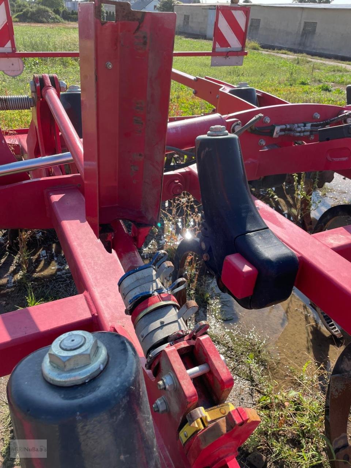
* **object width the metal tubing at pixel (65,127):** 0.2 feet.
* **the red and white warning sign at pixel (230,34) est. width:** 0.9 feet.
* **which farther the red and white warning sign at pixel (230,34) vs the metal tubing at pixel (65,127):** The red and white warning sign.
